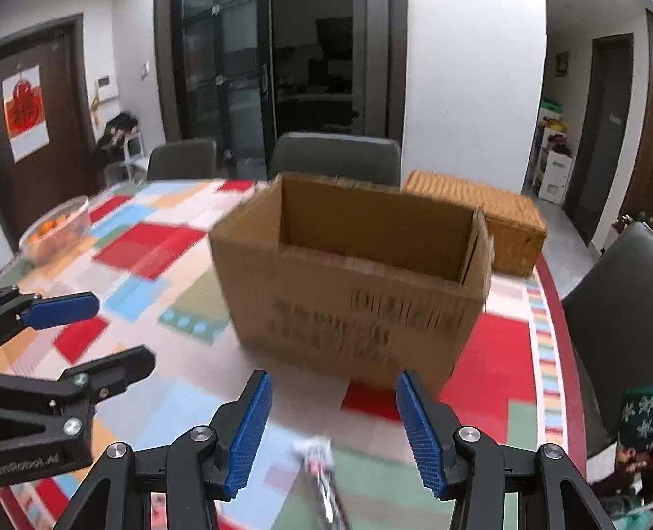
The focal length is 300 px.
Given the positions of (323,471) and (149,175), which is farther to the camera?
(149,175)

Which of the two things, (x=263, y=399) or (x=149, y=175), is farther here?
(x=149, y=175)

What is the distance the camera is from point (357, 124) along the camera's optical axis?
5.094 feet

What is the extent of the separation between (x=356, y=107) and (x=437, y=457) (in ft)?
5.62

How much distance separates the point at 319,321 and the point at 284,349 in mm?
76

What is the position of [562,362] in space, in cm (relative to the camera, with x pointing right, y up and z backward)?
(30.5, -11.7, -28.3)

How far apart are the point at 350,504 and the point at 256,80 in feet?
6.01

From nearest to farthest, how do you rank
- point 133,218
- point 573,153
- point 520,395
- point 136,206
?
1. point 520,395
2. point 133,218
3. point 136,206
4. point 573,153

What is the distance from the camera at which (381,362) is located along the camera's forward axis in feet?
0.82

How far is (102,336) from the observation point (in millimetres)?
341

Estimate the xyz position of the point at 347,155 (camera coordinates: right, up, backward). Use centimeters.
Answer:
(5.6, 29.6, -77.2)

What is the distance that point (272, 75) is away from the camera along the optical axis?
1402 mm

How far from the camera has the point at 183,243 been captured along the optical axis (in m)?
0.54

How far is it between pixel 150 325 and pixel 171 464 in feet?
1.21

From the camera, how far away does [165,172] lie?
0.93 metres

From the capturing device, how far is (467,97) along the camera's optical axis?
104.6 centimetres

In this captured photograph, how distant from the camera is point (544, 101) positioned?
2572 mm
